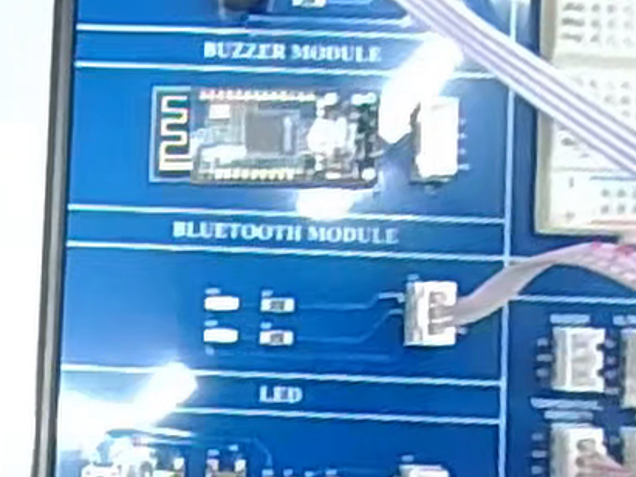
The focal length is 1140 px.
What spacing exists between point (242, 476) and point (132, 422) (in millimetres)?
21

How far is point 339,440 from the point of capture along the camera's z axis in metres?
0.19

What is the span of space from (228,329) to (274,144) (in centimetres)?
3.2

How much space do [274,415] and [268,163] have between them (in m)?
0.04

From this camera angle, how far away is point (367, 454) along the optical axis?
0.630ft

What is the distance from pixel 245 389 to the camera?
0.19 m

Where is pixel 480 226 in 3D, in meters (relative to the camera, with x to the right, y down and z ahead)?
(0.027, -0.002, 0.196)

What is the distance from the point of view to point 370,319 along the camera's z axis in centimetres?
19.3

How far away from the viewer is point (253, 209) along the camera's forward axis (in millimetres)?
194

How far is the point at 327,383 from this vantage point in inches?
7.58

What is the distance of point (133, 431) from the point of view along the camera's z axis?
188mm

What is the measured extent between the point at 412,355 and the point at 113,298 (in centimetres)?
5.1

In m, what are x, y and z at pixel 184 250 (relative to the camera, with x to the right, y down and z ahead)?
(-0.023, 0.002, 0.192)

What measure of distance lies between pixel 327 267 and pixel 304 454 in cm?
3.2

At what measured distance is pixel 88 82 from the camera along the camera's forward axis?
19.4 centimetres

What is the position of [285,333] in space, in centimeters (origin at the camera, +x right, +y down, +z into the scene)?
(-0.5, 1.6, 19.2)

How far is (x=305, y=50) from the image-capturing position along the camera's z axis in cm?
19.6
